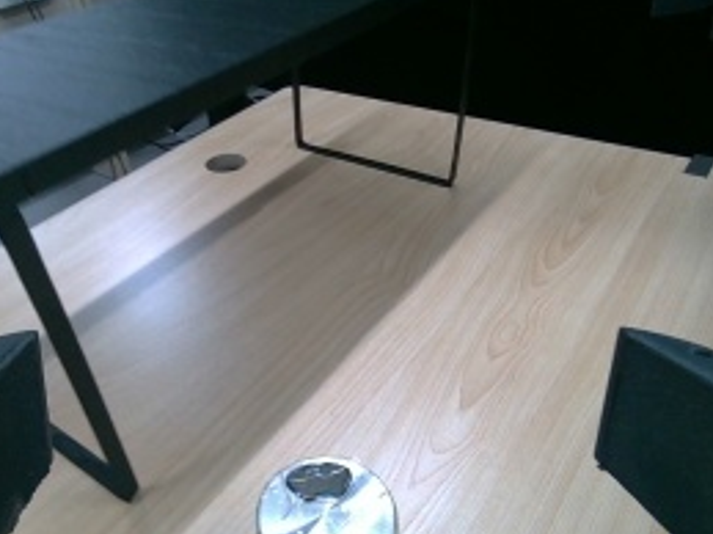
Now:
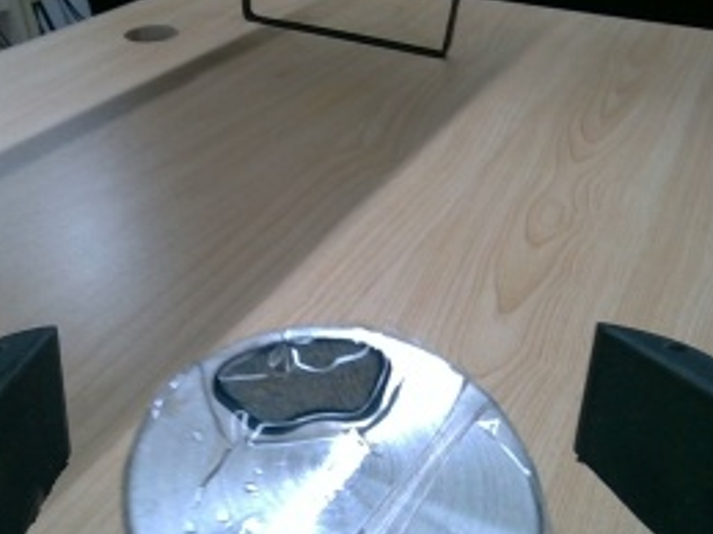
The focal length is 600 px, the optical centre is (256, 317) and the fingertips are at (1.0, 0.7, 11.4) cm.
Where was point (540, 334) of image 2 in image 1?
[485, 424]
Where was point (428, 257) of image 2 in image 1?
[419, 366]
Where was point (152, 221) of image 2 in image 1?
[233, 338]
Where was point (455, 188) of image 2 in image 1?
[443, 310]
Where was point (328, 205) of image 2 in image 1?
[354, 324]
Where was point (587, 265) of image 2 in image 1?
[526, 373]
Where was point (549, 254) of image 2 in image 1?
[501, 364]
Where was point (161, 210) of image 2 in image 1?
[239, 329]
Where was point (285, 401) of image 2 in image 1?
[313, 488]
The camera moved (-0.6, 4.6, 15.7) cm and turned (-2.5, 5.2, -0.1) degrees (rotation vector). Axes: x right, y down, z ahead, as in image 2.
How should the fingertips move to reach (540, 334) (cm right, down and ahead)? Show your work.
Match in image 1: (485, 424)
Lens distortion: small
With the camera's turn undone = (485, 424) rotated by (2.5, -5.2, 0.1) degrees = (423, 395)
Shift in x = 423 - 540 = -117 px
Pixels from centre = 423 - 256 = 167 px
Depth = (focal length * move right - pixels from centre * move ahead) / shift = (600 * (-0.6) - 167 * 15.7) / (-117) = (-360 - 2621.9) / (-117) = -2981.9 / (-117) = 25.5 cm
Right of the camera = (x - centre x) * depth / focal length = (540 - 256) * 25.5 / 600 = 12.1 cm
Down from the camera = (y - centre y) * depth / focal length = (334 - 317) * 25.5 / 600 = 0.7 cm
From the fingertips = (right, down, depth) - fingertips = (12.1, 0.7, 25.5) - (1.0, 0.7, 11.4) = (11.1, 0.0, 14.1) cm
Between the fingers? no
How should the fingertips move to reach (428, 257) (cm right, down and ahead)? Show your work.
Match in image 1: (419, 366)
Lens distortion: small
With the camera's turn undone = (419, 366) rotated by (2.5, -5.2, 0.1) degrees = (361, 339)
Shift in y = 339 - 257 = 82 px
Pixels from centre = 339 - 317 = 22 px
Depth = (focal length * move down - pixels from centre * move ahead) / shift = (600 * 4.6 - 22 * 15.7) / 82 = (2760 - 345.4) / 82 = 2414.6 / 82 = 29.4 cm
Right of the camera = (x - centre x) * depth / focal length = (428 - 256) * 29.4 / 600 = 8.4 cm
Down from the camera = (y - centre y) * depth / focal length = (257 - 317) * 29.4 / 600 = -2.9 cm
From the fingertips = (right, down, depth) - fingertips = (8.4, -2.9, 29.4) - (1.0, 0.7, 11.4) = (7.4, -3.6, 18.0) cm
Between the fingers? no
